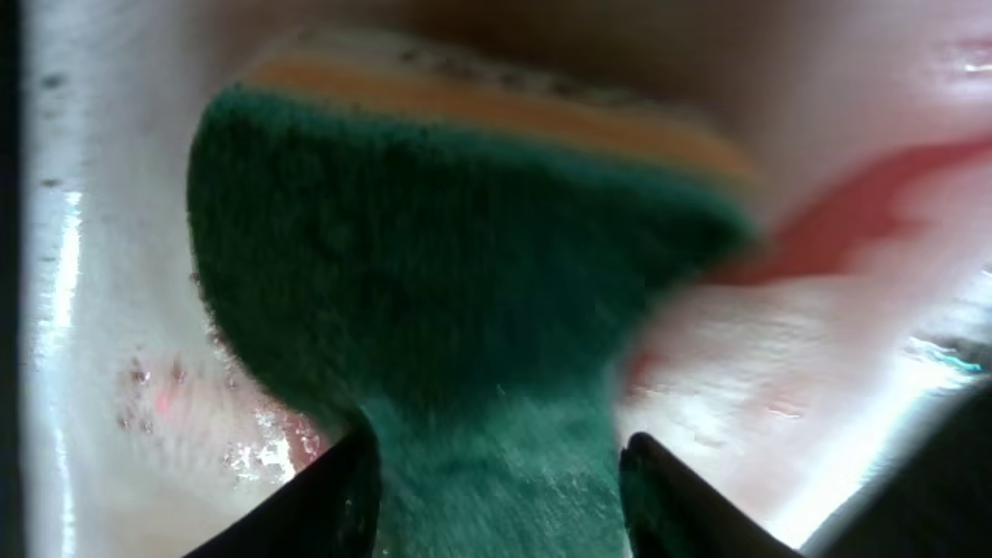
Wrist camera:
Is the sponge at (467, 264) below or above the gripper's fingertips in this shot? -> In the shot, the sponge at (467, 264) is above the gripper's fingertips.
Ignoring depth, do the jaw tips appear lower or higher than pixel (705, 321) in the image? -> In the image, the jaw tips appear lower than pixel (705, 321).
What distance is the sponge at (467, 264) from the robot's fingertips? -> 45 mm away.
